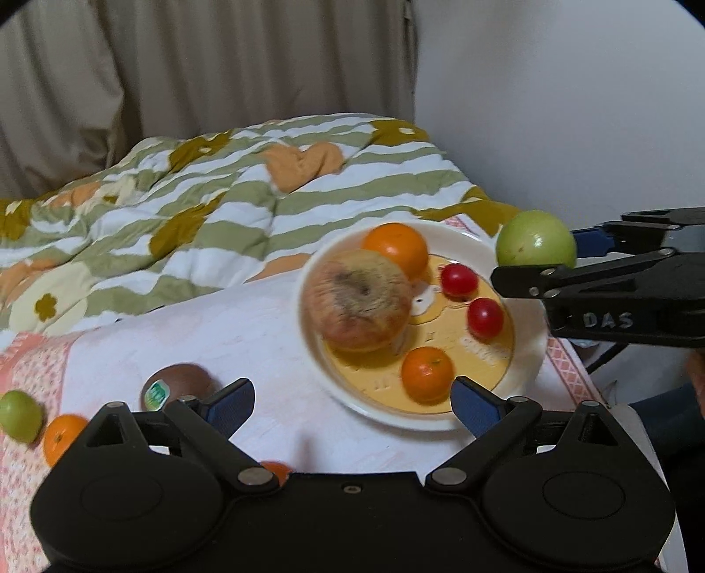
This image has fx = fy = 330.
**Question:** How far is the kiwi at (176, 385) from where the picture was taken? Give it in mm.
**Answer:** 192 millimeters

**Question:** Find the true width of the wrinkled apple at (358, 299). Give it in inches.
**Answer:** 2.7 inches

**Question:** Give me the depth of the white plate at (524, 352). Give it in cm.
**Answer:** 22.6 centimeters

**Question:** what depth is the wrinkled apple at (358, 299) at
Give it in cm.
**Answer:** 20.5 centimeters

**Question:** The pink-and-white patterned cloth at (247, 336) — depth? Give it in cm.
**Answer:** 26.3 centimeters

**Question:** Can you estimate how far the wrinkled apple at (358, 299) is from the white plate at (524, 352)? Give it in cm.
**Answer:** 13.6 centimeters

